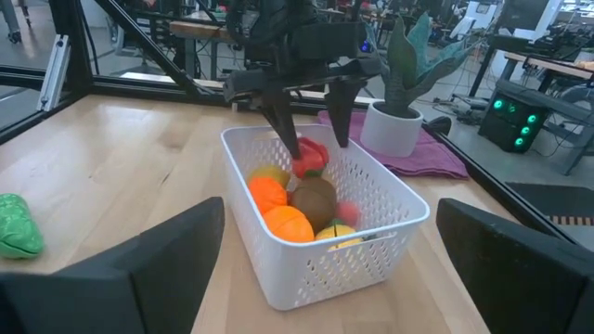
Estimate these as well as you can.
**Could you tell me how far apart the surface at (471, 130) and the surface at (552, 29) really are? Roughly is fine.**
Best guess: 1.30m.

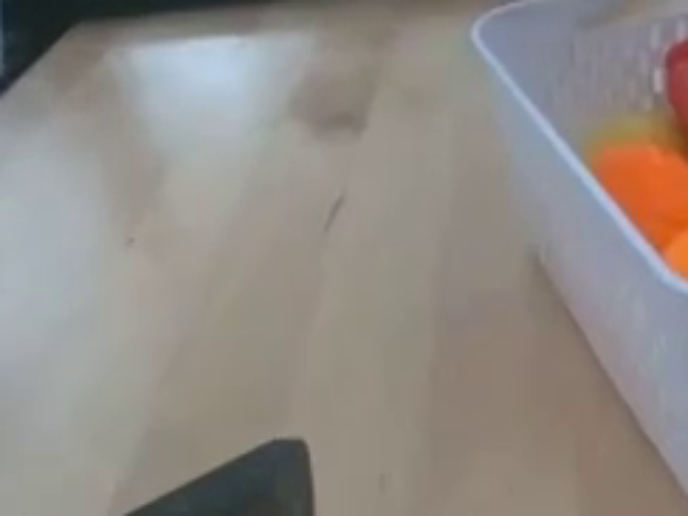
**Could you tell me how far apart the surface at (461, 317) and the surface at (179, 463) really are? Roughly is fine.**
Best guess: 0.11m.

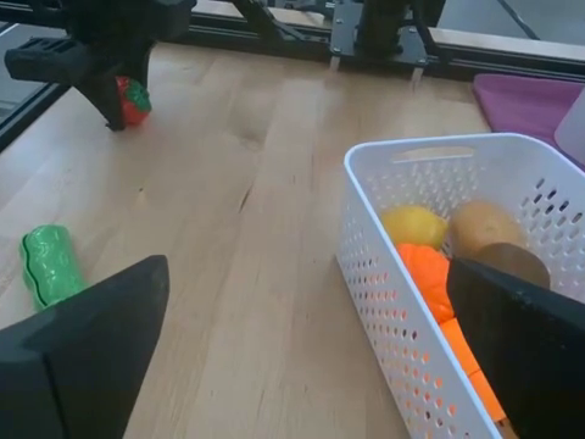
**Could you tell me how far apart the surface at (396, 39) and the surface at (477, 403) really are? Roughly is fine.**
Best guess: 0.47m.

